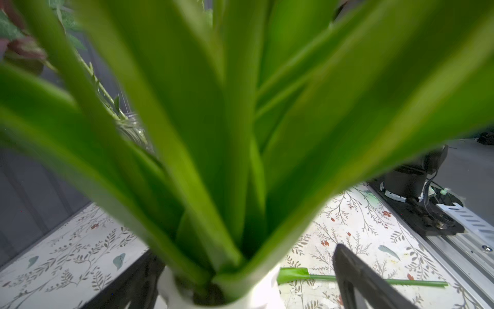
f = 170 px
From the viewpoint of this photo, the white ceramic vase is 68 mm away.
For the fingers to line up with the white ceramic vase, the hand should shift 6 mm to the right.
